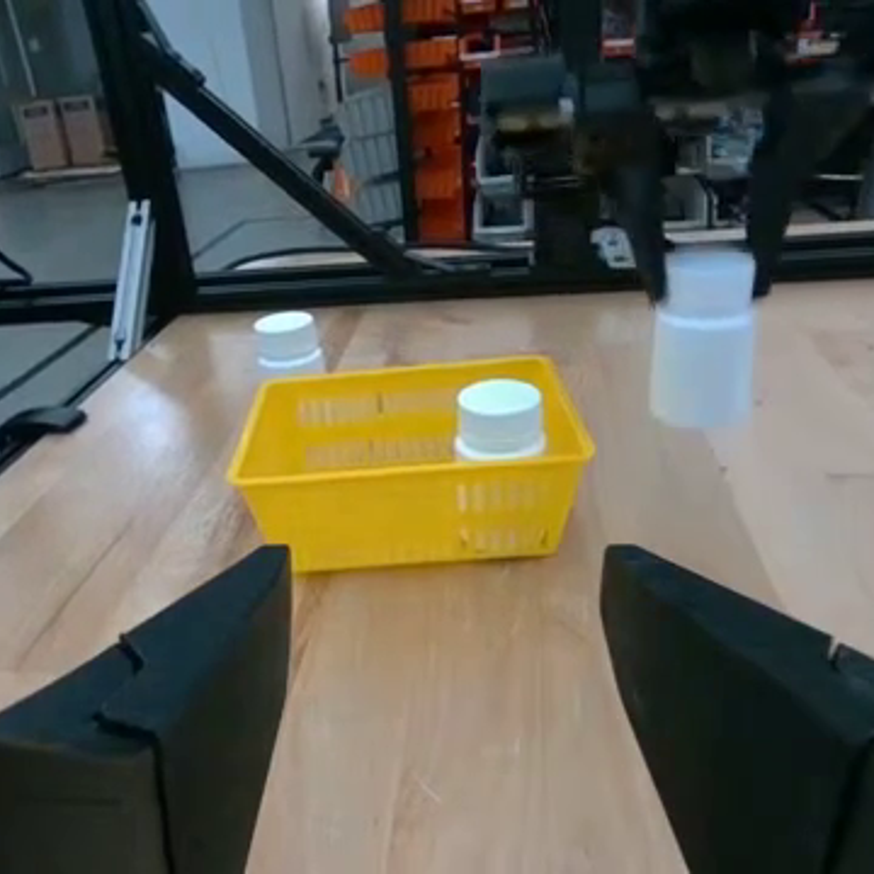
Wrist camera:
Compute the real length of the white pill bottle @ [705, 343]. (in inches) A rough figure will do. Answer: Roughly 3 inches.
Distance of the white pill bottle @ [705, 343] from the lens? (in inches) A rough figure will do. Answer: Roughly 13 inches.
